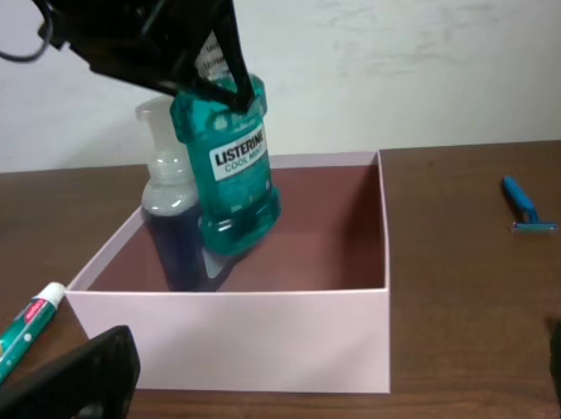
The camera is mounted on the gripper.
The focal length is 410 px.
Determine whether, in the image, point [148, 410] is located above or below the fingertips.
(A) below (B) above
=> (A) below
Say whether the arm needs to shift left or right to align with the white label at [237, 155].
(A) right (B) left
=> (B) left
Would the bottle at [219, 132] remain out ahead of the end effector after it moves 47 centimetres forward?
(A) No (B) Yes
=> (A) No
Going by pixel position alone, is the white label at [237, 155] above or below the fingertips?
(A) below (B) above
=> (B) above
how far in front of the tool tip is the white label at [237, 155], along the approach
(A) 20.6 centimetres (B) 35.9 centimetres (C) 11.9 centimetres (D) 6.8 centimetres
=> (A) 20.6 centimetres
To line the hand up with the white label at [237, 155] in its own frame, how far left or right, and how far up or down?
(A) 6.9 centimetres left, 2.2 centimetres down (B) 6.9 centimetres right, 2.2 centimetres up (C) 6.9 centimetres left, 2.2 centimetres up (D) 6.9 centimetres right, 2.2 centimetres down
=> (A) 6.9 centimetres left, 2.2 centimetres down
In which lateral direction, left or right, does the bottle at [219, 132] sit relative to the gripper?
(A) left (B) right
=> (A) left
